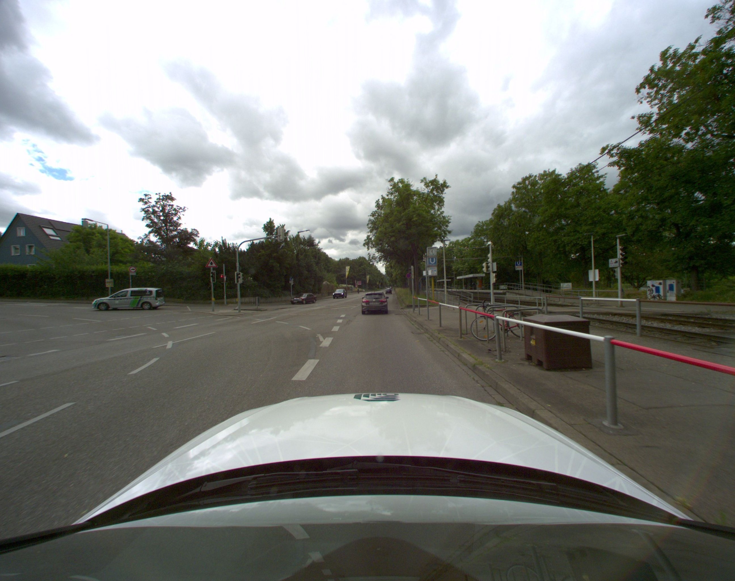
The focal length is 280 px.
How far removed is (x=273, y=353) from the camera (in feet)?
23.1

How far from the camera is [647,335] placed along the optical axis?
7.52 m

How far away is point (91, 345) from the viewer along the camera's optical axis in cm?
933

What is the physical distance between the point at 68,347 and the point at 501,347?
1330 centimetres

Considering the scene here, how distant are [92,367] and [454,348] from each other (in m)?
8.27

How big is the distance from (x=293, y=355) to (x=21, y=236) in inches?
2237

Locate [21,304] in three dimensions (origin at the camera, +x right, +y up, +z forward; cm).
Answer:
(-3398, -146, 2662)

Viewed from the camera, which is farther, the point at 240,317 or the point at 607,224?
the point at 607,224

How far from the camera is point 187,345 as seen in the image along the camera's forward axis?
339 inches

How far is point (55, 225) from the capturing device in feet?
134

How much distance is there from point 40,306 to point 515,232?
53.0 meters

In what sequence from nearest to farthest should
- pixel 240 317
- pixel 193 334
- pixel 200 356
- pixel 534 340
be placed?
pixel 534 340, pixel 200 356, pixel 193 334, pixel 240 317

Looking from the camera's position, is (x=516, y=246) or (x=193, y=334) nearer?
(x=193, y=334)

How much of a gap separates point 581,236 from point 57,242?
64673 mm

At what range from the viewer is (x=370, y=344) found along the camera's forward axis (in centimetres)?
810

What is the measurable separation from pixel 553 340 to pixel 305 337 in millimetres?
7163

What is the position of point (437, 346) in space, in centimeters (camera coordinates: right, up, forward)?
(179, -156, 753)

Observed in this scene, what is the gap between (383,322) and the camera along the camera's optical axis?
538 inches

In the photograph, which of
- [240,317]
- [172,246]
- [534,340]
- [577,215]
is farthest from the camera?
[172,246]

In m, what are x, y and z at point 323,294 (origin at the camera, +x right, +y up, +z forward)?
(-10.66, -1.09, 60.16)

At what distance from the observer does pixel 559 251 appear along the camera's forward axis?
26114mm

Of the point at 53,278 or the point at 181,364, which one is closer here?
the point at 181,364

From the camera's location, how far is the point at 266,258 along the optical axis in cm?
3448
